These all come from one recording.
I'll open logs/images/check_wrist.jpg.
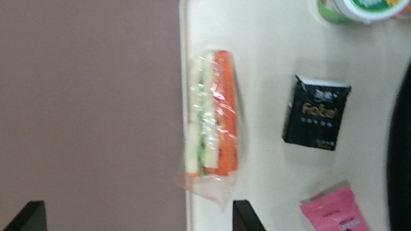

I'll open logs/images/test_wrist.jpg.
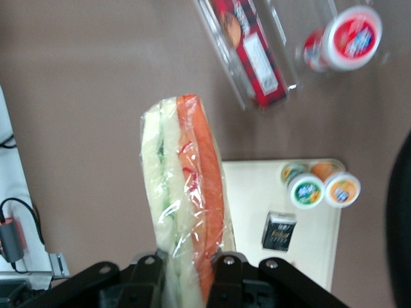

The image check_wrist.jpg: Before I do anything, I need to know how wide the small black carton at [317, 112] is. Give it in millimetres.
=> 54
